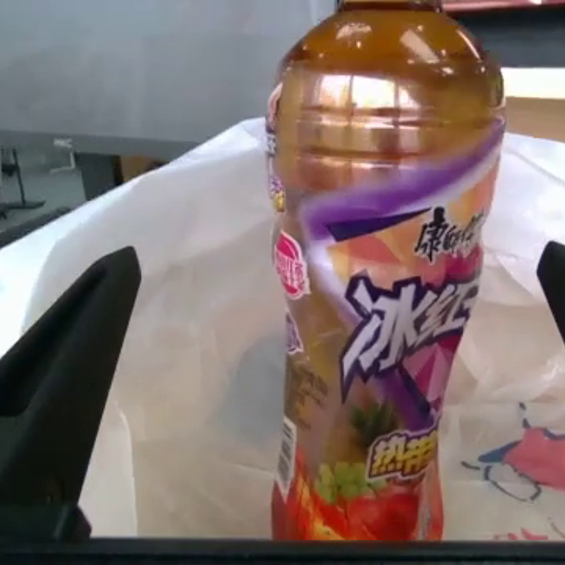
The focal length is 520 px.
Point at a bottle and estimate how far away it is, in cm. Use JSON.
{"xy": [386, 123], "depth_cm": 11.6}
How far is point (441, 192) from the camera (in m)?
0.118
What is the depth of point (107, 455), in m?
0.184
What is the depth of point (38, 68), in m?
0.459
